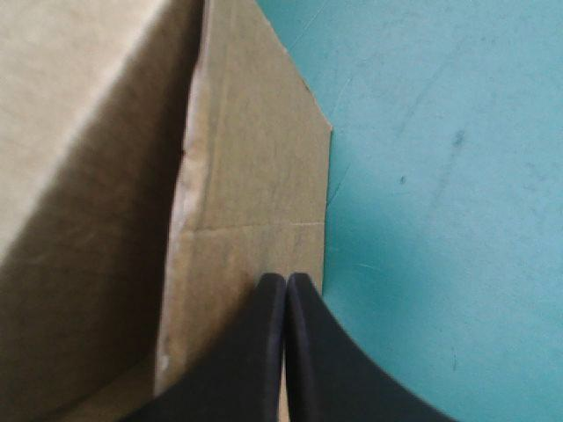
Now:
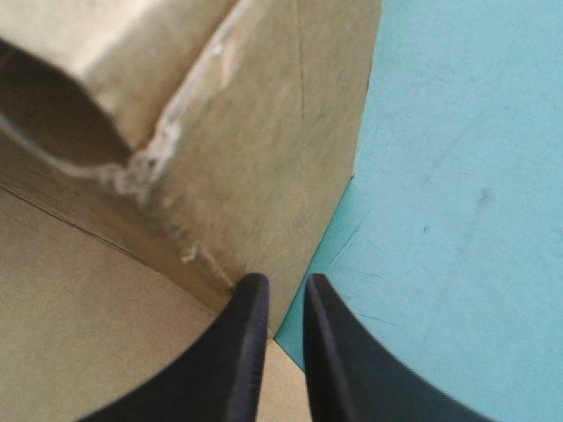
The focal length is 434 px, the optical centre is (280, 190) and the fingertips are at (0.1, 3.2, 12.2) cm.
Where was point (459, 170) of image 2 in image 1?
[434, 115]
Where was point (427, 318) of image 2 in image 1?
[407, 261]
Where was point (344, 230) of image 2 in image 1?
[327, 189]
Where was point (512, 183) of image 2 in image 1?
[487, 122]
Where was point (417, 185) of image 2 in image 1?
[393, 135]
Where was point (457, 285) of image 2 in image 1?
[433, 228]
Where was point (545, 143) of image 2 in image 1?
[523, 74]
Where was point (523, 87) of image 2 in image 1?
[502, 10]
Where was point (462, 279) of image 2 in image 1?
[437, 222]
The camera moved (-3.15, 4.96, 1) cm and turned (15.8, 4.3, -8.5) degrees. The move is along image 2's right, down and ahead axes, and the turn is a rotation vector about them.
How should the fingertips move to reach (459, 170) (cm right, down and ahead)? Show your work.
Same point in image 1: (434, 115)
Lens distortion: small
With the camera's turn undone = (434, 115) rotated by (-15.8, -4.3, 8.5) degrees = (398, 256)
Parallax in y = 256 - 170 = 86 px
Pixels from centre = 256 - 190 = 66 px
Depth = (focal length * move down - pixels from centre * move ahead) / parallax = (434 * 4.96 - 66 * 1) / 86 = (2152.64 - 66) / 86 = 2086.64 / 86 = 24.3 cm
Right of the camera = (x - centre x) * depth / focal length = (459 - 280) * 24.3 / 434 = 10.0 cm
Down from the camera = (y - centre y) * depth / focal length = (170 - 190) * 24.3 / 434 = -1.1 cm
From the fingertips = (right, down, depth) - fingertips = (10.0, -1.1, 24.3) - (0.1, 3.2, 12.2) = (9.9, -4.3, 12.1) cm
If I closed now, would that point be between the fingertips? no
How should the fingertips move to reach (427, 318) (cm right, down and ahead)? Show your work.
Same point in image 1: (407, 261)
Lens distortion: small
With the camera's turn undone = (407, 261) rotated by (-15.8, -4.3, 8.5) degrees = (360, 408)
Parallax in y = 408 - 318 = 90 px
Pixels from centre = 408 - 190 = 218 px
Depth = (focal length * move down - pixels from centre * move ahead) / parallax = (434 * 4.96 - 218 * 1) / 90 = (2152.64 - 218) / 90 = 1934.64 / 90 = 21.5 cm
Right of the camera = (x - centre x) * depth / focal length = (427 - 280) * 21.5 / 434 = 7.3 cm
Down from the camera = (y - centre y) * depth / focal length = (318 - 190) * 21.5 / 434 = 6.3 cm
From the fingertips = (right, down, depth) - fingertips = (7.3, 6.3, 21.5) - (0.1, 3.2, 12.2) = (7.2, 3.1, 9.3) cm
If I closed now, would that point be between the fingertips? no
